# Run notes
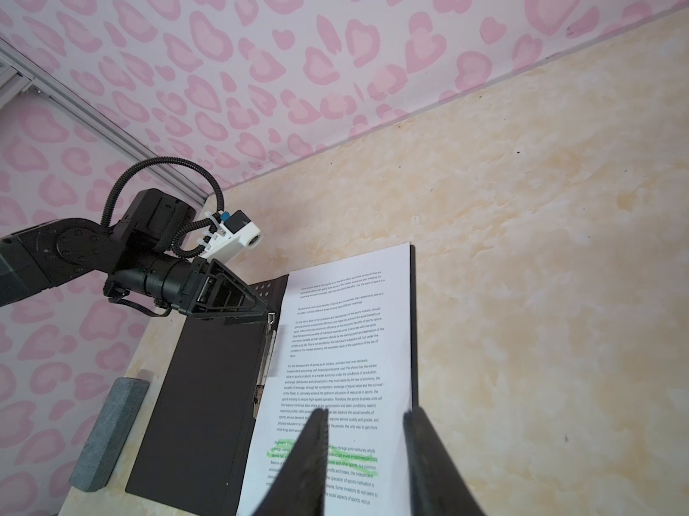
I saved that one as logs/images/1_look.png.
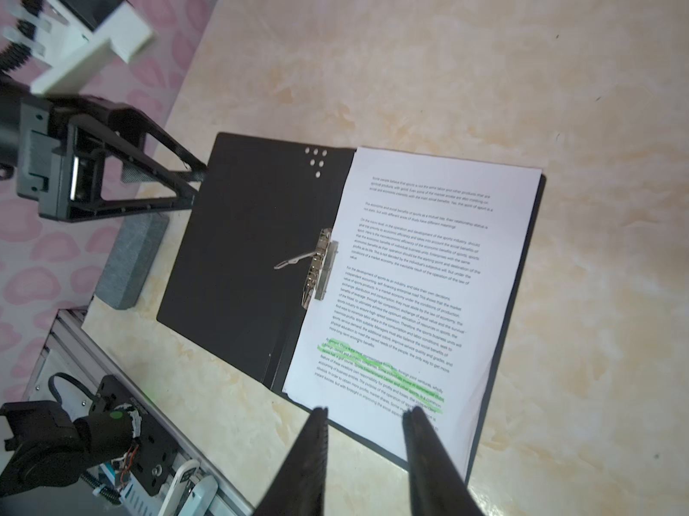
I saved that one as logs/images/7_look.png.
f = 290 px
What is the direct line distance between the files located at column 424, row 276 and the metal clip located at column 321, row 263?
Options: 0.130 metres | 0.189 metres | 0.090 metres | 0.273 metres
0.130 metres
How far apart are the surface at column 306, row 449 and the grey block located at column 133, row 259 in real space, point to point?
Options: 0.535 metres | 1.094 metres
0.535 metres
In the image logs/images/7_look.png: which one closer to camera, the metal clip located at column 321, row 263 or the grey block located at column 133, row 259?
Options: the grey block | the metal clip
the metal clip
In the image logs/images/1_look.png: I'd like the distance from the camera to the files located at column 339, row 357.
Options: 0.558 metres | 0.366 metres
0.366 metres
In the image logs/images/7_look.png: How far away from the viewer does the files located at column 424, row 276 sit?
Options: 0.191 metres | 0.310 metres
0.310 metres
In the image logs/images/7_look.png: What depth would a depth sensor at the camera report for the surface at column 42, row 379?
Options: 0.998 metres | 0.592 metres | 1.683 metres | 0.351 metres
0.592 metres
